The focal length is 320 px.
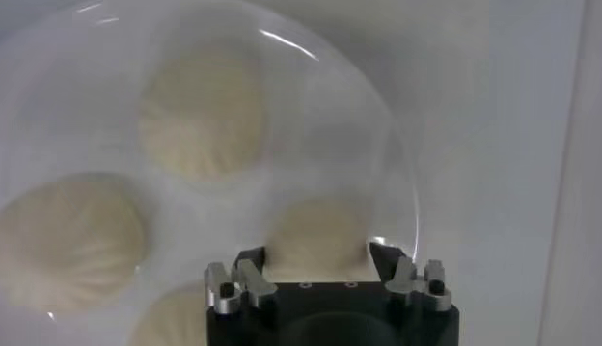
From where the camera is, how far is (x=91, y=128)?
0.201 metres

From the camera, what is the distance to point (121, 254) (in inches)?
8.19

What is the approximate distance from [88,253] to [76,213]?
2.7 centimetres

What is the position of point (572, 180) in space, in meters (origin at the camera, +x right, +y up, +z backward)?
(0.264, -0.007, -0.301)

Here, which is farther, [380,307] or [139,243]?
[139,243]

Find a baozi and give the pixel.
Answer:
[318,233]

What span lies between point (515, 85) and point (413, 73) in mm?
104

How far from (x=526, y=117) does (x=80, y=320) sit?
38.7cm

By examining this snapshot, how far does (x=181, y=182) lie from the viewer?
8.51 inches

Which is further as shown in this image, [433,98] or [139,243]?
[433,98]

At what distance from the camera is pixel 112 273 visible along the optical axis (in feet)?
0.676

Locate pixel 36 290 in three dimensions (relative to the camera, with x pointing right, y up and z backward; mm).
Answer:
(-163, -72, -195)

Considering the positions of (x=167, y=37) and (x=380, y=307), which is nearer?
(x=380, y=307)

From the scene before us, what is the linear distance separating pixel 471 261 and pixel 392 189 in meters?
0.112

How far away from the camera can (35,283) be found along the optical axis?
194mm

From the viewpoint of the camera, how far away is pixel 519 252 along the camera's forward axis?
29.1cm

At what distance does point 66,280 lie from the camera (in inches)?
7.76

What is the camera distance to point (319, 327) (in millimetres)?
127
